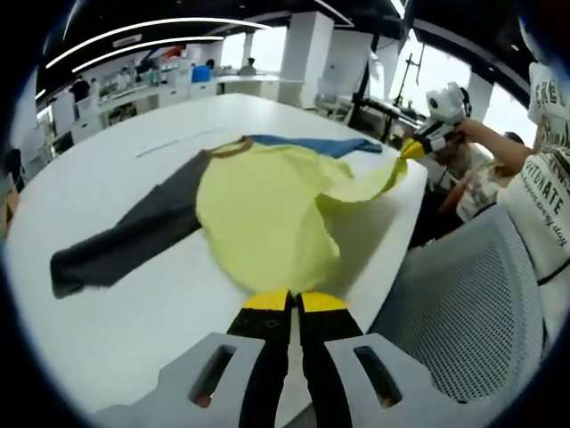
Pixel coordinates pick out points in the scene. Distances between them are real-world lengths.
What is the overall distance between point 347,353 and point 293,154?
0.409 meters

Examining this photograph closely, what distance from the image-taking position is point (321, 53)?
322.3 cm

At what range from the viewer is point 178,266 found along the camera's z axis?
7.24 inches

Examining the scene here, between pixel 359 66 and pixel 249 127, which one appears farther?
pixel 359 66

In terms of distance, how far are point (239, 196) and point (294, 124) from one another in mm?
448

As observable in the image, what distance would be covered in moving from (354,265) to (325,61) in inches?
192.64

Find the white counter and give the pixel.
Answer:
[116,312]

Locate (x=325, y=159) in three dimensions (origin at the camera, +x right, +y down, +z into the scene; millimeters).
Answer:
(73, -114, 412)

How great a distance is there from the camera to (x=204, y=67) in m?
1.799

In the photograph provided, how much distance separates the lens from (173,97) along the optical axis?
161.8 cm

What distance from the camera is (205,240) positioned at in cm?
21.9

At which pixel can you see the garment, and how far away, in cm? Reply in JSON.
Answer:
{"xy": [259, 214], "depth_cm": 26.5}

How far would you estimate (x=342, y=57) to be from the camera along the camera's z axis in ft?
11.675

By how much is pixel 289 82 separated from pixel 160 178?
142.38 inches

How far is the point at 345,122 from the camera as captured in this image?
7.020 ft

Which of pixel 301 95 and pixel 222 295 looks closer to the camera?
pixel 222 295

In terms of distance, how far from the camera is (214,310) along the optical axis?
0.517 feet

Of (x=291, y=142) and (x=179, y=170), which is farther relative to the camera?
(x=291, y=142)

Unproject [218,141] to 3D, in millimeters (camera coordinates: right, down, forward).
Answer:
(-191, -176, 438)
